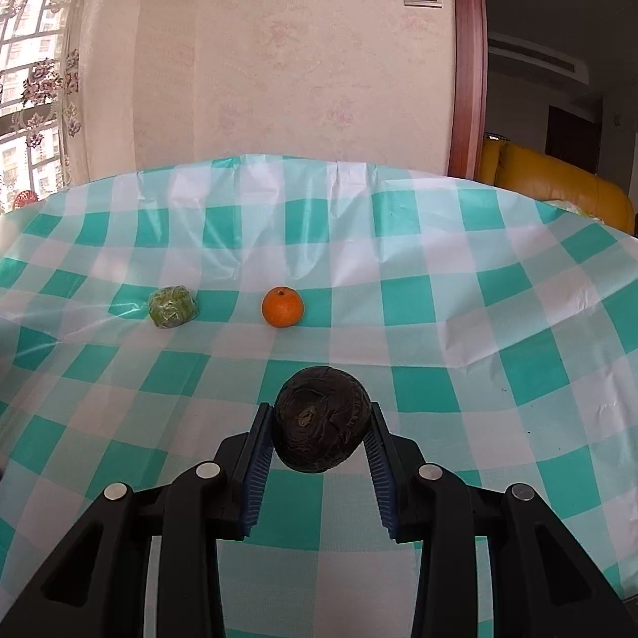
To fit around the small dark fruit, the fingers should spread 1.4 inches.
The real-world width of the orange is close to 1.7 inches.
